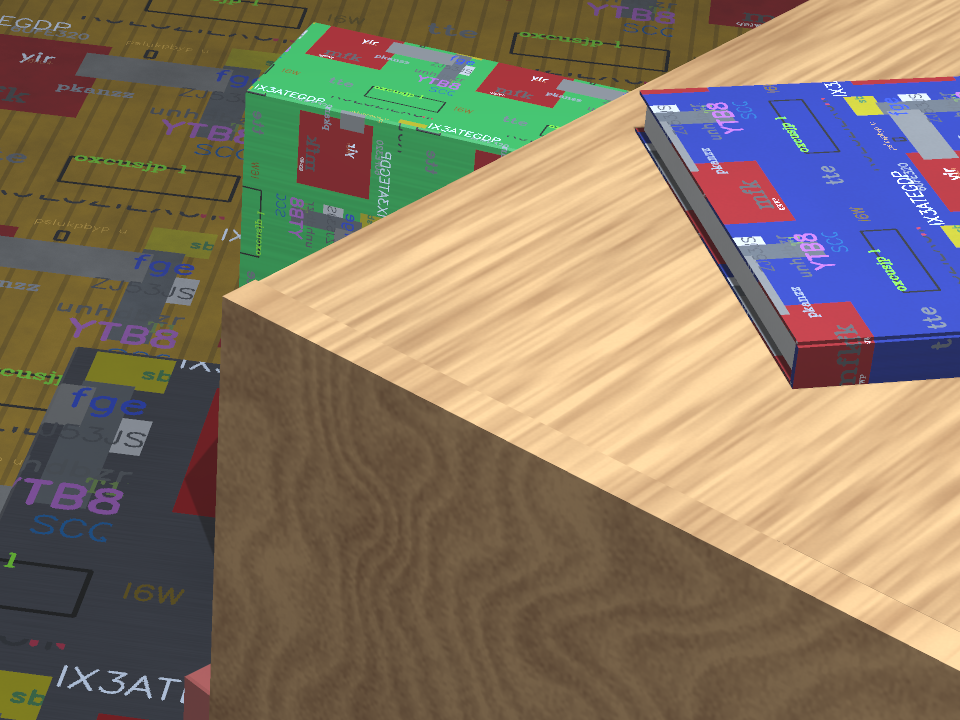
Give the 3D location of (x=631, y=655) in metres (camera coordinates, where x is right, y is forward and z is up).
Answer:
(0.034, 0.650, -0.066)

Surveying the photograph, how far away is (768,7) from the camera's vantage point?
3159 mm

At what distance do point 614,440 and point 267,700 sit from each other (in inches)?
5.49

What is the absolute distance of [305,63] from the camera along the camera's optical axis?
3.442 feet

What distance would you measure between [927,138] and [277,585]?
0.21 m

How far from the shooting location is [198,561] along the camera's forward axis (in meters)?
1.16

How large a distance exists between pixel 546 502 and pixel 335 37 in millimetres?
451

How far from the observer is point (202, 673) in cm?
101.0

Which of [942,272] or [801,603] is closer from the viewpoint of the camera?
[801,603]

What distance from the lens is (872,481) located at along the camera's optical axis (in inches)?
25.50

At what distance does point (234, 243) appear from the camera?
8.650 ft

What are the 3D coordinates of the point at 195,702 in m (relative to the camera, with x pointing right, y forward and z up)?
(-0.098, 1.009, -0.118)

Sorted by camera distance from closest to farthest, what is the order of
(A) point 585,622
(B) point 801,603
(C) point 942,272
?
(B) point 801,603 < (A) point 585,622 < (C) point 942,272

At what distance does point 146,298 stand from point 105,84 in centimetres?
41.5

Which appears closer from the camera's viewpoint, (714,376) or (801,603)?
(801,603)

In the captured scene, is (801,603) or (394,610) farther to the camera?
(394,610)

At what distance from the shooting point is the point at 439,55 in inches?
41.84

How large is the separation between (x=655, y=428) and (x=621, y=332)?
4.2 cm

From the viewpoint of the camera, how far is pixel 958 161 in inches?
29.78

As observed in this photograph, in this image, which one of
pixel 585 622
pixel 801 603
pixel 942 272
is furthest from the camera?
pixel 942 272

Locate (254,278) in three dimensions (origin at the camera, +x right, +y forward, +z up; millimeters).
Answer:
(-82, 1066, 30)

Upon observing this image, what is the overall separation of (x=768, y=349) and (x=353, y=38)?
41.1 cm

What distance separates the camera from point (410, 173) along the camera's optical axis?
3.354 ft
